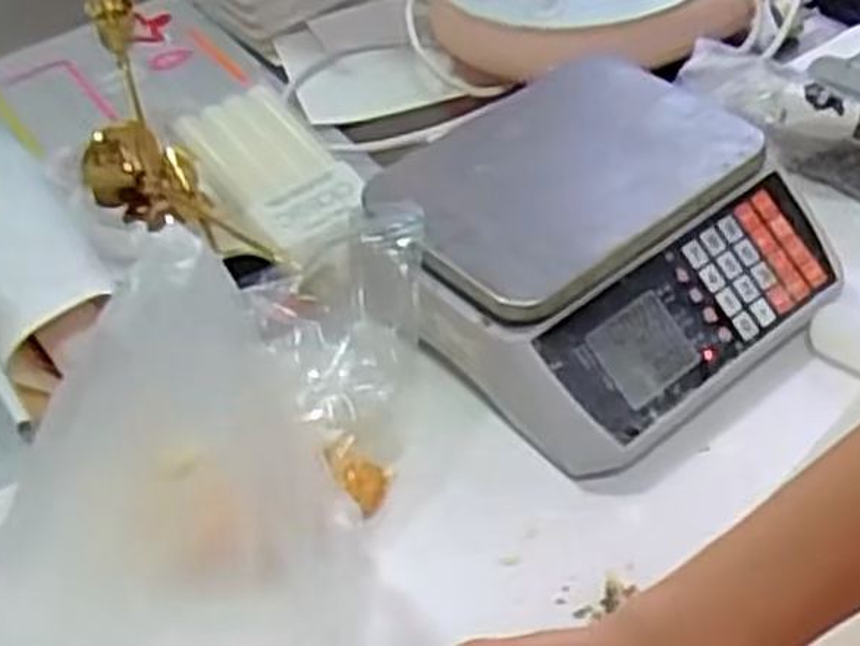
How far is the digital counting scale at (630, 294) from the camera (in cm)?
73.8
